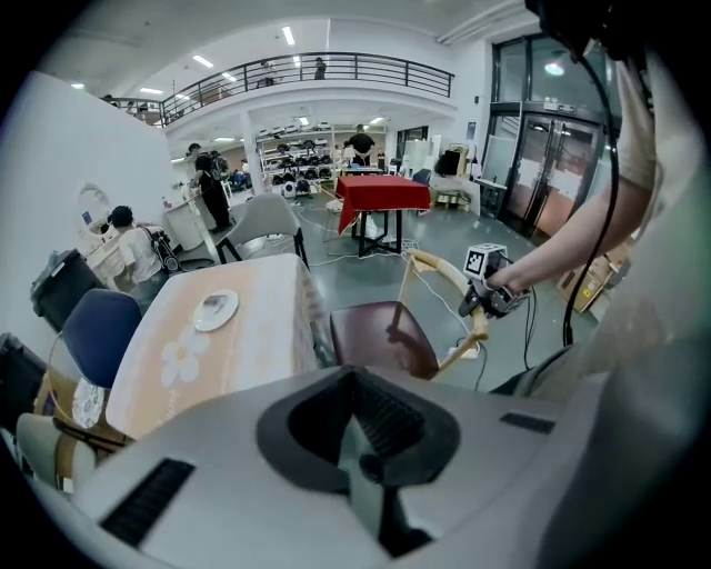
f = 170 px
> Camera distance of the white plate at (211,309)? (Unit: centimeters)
Roughly 39.0 centimeters from the viewpoint.
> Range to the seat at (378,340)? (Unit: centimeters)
The camera is 60.5 centimeters from the seat at (378,340).
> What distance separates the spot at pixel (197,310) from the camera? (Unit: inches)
Approximately 15.2 inches.
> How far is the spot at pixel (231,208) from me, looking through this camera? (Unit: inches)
144.2 inches or so.
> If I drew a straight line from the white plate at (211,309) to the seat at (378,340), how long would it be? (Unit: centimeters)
approx 55.5 centimeters
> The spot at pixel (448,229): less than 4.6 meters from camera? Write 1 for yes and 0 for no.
1
